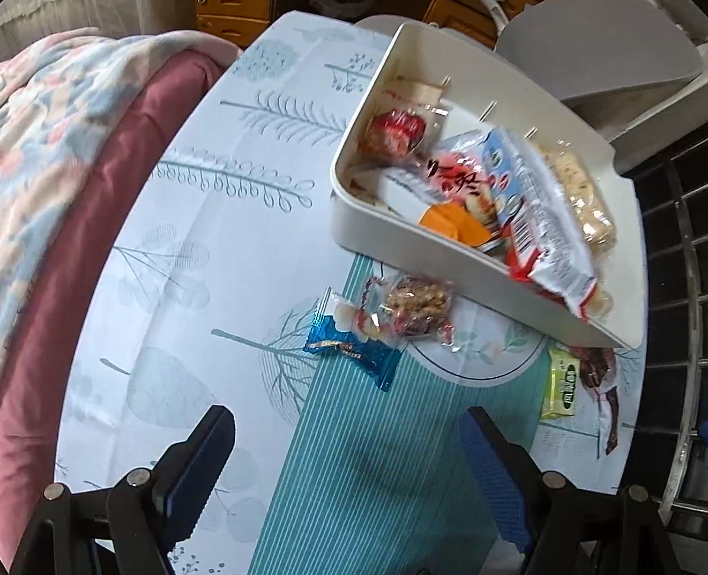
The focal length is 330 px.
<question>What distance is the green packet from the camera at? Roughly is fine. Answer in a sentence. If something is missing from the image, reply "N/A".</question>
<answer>It's roughly 277 millimeters from the lens.</answer>
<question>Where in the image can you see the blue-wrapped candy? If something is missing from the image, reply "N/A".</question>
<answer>[354, 349]</answer>
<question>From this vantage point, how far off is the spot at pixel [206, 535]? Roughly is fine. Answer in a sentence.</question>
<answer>I'd say 193 millimeters.</answer>
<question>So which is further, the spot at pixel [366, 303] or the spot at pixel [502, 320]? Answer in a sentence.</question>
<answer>The spot at pixel [502, 320] is further.</answer>
